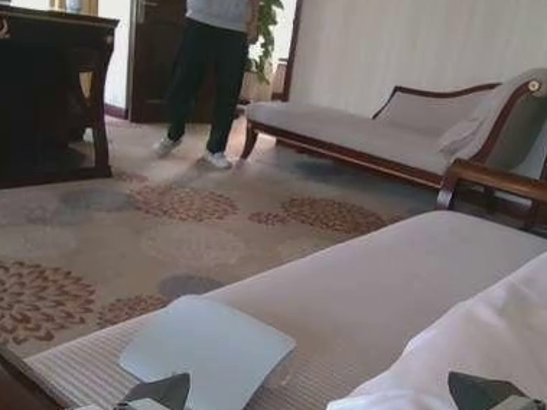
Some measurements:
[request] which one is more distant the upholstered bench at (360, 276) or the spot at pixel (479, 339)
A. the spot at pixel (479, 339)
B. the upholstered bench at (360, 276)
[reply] B. the upholstered bench at (360, 276)
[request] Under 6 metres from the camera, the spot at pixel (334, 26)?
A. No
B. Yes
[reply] B. Yes
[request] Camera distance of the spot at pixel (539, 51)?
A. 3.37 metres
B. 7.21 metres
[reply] A. 3.37 metres
